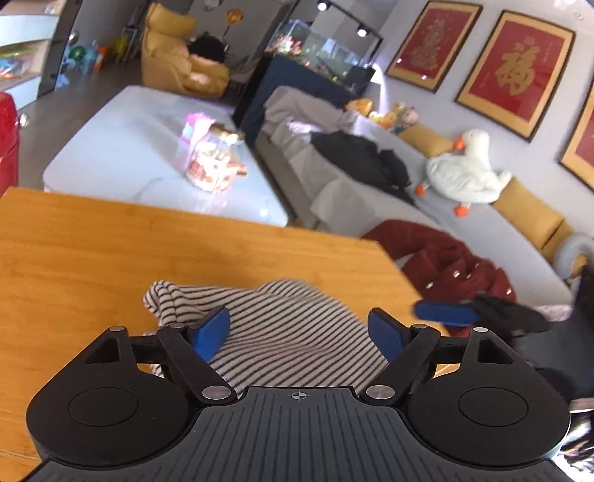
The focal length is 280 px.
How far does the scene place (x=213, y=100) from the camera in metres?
2.024

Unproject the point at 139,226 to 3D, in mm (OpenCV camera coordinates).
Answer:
(-163, -19, 252)

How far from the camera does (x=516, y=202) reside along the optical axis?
1150mm

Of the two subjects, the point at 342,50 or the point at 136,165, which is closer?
the point at 136,165

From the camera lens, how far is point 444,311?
20.3 centimetres

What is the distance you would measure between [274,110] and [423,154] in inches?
44.46

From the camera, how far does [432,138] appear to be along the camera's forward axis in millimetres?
1627

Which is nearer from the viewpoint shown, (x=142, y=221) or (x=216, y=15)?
(x=142, y=221)

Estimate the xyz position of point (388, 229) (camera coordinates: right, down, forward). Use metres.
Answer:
(0.320, -0.055, 0.942)

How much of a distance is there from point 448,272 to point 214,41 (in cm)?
369.2

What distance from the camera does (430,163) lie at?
4.809 feet

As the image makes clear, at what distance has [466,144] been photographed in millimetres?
1429

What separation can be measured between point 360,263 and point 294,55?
7.438ft

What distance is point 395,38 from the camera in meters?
2.090

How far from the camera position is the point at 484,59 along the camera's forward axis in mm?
1327

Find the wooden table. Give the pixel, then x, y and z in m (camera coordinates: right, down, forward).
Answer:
(112,237), at (-0.176, -0.007, 0.221)

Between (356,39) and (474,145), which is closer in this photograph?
(474,145)

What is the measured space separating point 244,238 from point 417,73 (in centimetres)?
237.6
